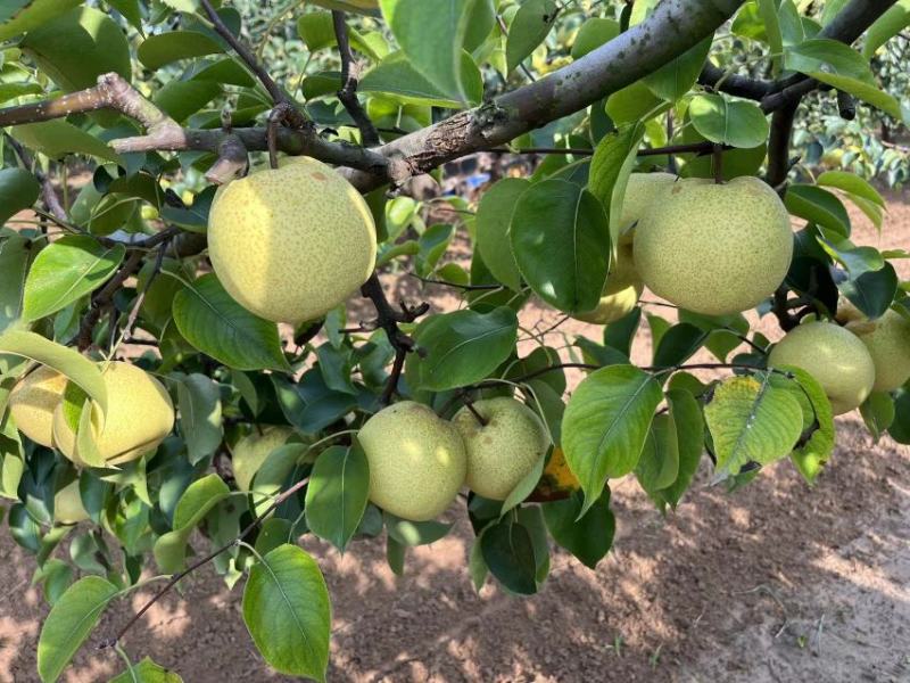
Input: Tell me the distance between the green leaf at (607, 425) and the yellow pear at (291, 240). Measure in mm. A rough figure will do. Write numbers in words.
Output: two hundred two millimetres
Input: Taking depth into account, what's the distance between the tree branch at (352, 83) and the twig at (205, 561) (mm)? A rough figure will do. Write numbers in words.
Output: three hundred six millimetres
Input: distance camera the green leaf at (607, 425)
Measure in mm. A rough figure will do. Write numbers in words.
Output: six hundred eighty-nine millimetres
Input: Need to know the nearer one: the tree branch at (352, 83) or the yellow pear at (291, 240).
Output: the yellow pear
